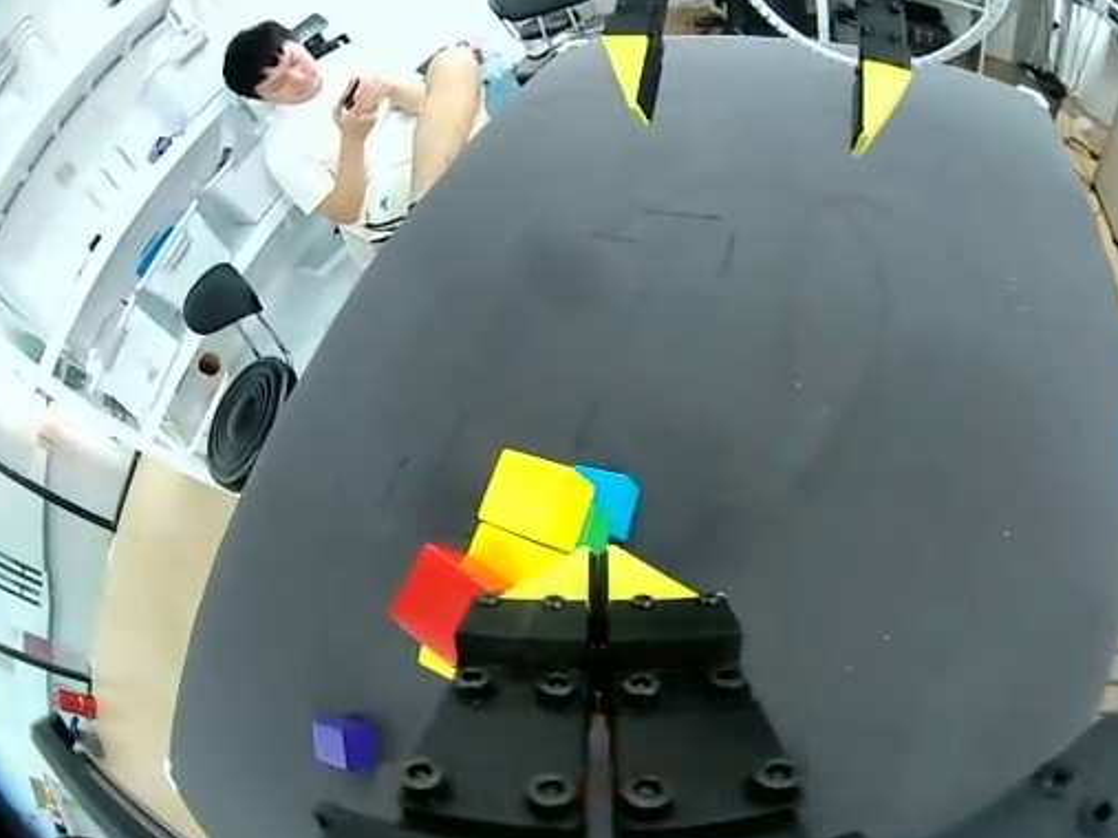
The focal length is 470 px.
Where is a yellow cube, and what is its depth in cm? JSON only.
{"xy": [539, 499], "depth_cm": 16.5}
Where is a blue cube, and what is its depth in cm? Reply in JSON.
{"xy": [616, 492], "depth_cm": 22.2}
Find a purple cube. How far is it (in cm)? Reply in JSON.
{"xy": [347, 739], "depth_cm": 18.7}
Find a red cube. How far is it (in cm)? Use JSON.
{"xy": [439, 587], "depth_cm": 12.8}
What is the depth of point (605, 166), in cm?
39.4
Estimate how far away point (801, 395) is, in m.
0.245
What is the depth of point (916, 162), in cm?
29.6
